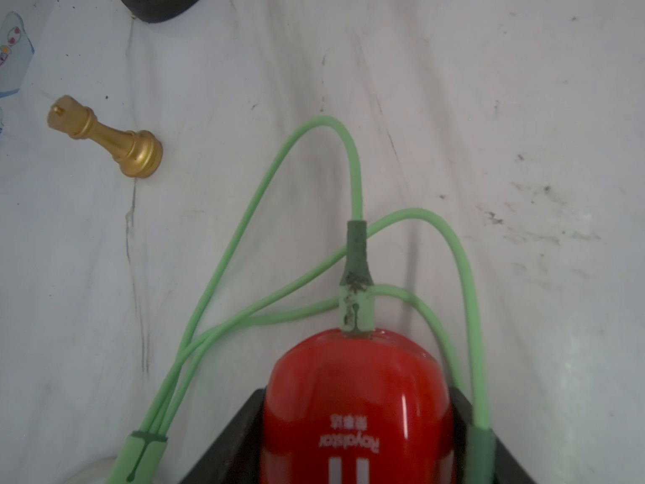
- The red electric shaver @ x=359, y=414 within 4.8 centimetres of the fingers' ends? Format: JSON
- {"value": true}
